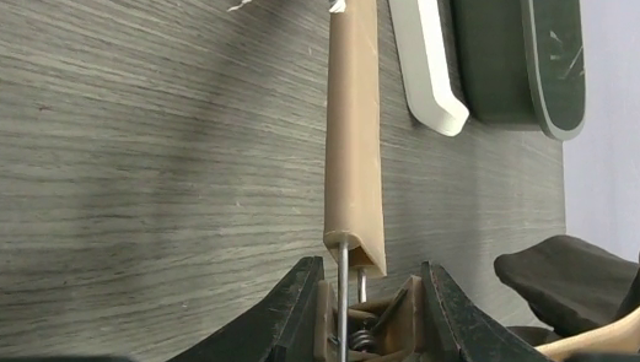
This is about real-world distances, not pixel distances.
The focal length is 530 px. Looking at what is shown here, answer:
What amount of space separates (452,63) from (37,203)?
321 mm

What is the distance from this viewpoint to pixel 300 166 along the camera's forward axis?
23.5 cm

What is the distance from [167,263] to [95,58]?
0.065 meters

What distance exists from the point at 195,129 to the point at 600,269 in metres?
0.308

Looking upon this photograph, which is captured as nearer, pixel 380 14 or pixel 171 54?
pixel 171 54

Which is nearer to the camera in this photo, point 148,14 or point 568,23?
point 148,14

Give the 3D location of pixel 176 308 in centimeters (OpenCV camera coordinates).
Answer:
(-4.6, 4.2, 17.5)

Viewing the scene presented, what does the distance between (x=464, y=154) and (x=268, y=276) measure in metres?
0.245

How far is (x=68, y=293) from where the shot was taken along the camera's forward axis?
0.147 m

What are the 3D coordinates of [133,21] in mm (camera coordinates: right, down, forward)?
(-57, -49, 172)

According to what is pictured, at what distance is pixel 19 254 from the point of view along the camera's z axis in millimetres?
139

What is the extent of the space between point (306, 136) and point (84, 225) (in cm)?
11.0

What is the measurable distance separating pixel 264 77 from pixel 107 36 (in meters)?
0.069

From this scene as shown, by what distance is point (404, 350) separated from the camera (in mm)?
129

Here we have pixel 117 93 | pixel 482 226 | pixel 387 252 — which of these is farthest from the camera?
pixel 482 226

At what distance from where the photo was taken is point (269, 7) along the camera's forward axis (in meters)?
0.227

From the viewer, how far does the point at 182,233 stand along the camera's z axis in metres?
0.180

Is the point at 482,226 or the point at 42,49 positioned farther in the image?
the point at 482,226

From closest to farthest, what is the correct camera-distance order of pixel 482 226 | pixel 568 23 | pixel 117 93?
pixel 117 93 → pixel 482 226 → pixel 568 23

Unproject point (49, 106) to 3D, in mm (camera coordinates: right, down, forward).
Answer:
(-71, -19, 148)

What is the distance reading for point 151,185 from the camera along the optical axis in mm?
172

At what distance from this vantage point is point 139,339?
0.163 metres

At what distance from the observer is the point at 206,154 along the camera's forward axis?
0.192 m
